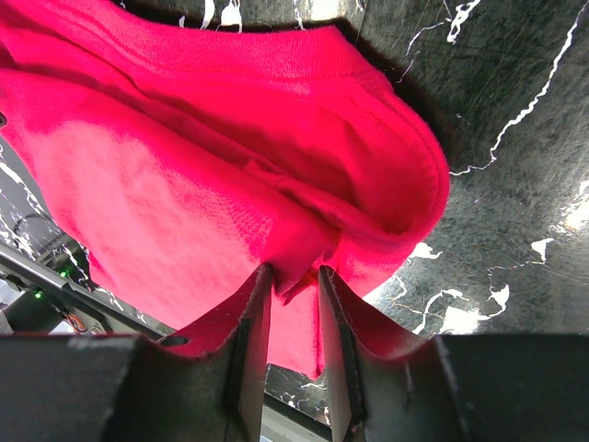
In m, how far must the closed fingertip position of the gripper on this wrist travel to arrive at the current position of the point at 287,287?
0.013

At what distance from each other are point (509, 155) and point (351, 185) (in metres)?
0.055

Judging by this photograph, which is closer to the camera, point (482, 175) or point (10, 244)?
point (482, 175)

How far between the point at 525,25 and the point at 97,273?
32.4cm

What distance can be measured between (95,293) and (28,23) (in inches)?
13.28

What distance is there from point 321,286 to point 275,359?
0.153 metres

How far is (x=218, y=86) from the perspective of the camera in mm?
143

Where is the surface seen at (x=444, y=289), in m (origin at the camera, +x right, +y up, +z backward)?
(0.071, -0.032, -0.175)

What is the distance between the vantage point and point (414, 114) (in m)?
0.117

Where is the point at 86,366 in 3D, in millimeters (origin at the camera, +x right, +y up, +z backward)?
(-19, -13, -32)

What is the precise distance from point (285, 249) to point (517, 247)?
0.093 meters

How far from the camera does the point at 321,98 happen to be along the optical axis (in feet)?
0.408

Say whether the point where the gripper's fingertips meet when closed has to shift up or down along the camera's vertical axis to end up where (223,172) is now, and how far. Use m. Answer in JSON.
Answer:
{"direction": "up", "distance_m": 0.041}

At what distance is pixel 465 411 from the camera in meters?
0.030

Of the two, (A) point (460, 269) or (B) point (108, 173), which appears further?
(B) point (108, 173)

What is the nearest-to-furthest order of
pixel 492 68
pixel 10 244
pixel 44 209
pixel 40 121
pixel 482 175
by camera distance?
pixel 492 68
pixel 482 175
pixel 40 121
pixel 44 209
pixel 10 244

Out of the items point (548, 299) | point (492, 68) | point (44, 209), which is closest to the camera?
point (492, 68)

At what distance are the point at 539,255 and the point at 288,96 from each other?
116 millimetres

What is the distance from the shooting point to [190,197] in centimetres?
16.2

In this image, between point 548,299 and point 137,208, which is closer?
point 548,299

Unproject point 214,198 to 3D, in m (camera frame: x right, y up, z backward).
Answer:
(-0.035, 0.011, -0.154)

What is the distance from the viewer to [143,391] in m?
0.036

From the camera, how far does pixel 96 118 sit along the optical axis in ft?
0.543

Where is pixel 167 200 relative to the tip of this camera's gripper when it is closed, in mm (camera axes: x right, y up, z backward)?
(-62, 31, -26)

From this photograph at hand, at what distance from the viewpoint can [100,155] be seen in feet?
0.582

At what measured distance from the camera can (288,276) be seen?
15.4cm

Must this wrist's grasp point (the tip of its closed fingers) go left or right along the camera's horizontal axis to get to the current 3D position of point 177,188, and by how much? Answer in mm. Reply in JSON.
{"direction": "left", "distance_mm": 53}
